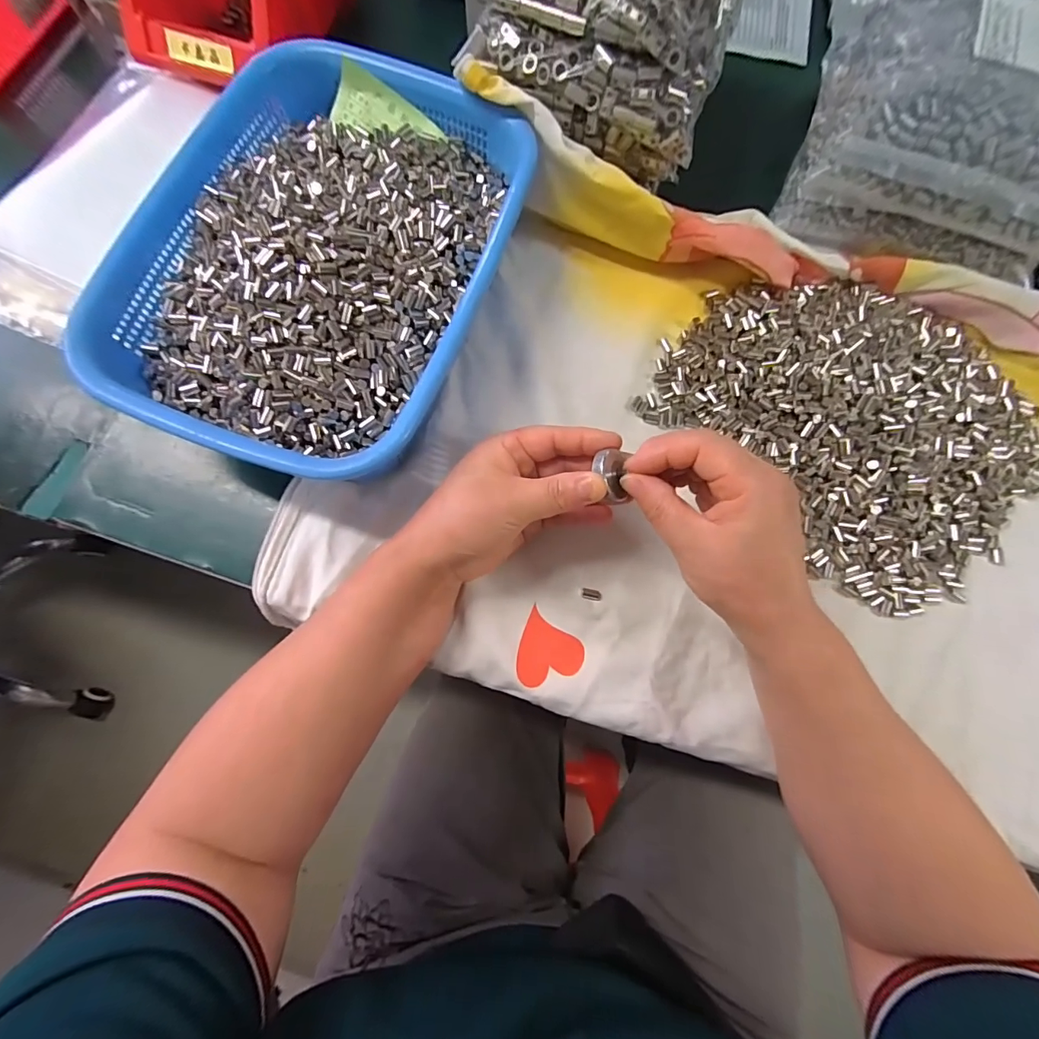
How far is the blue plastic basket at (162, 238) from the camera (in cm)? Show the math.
Edge pixels: (390, 59), (211, 450)
Physical size ≈ 28.9 cm
Size in the image = √((390 - 211)² + (450 - 59)²) = 430 px
Focal length ≈ 460 px
Distance from the camera = focal length × physical size / size in the image = 460 × 28.9 / 430 = 30.9 cm
